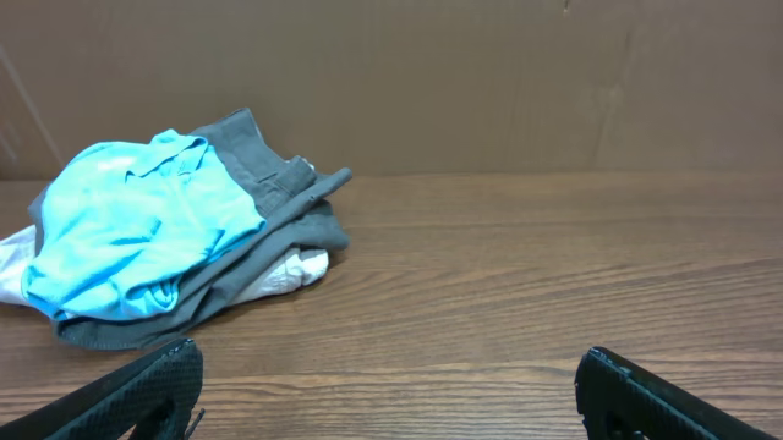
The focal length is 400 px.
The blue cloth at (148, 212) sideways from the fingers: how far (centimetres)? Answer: left by 21 centimetres
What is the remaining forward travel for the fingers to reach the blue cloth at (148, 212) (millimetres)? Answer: ~233 millimetres
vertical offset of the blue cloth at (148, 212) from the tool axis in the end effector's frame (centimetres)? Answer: down by 7 centimetres
